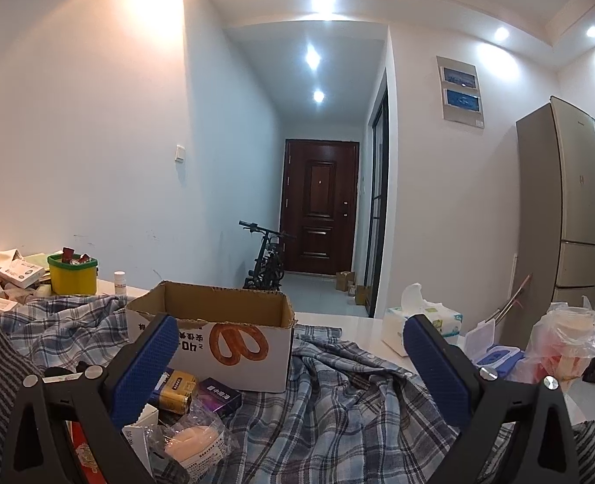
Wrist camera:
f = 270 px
I want to know how far the surface at (x=322, y=420) is from the camera.
A. 0.94 metres
B. 0.46 metres
C. 0.22 metres
C
Camera-to-surface at (x=306, y=264) range?
A. 4.26 metres
B. 1.99 metres
C. 0.93 metres
D. 9.15 metres
A
The surface at (x=338, y=105) or the surface at (x=421, y=162): which one is farther away from the camera?
A. the surface at (x=338, y=105)
B. the surface at (x=421, y=162)
A
which of the surface at (x=418, y=360) and the surface at (x=223, y=242) does the camera see from farther away
A. the surface at (x=418, y=360)
B. the surface at (x=223, y=242)
B
Quick check: how far is the surface at (x=314, y=109) from the surface at (x=322, y=420)?
A. 1.85 metres
B. 3.82 metres
B
What's the distance to the surface at (x=314, y=109) from the camera position?
A. 15.91 metres
B. 3.45 metres
C. 7.41 metres
D. 34.18 metres
B
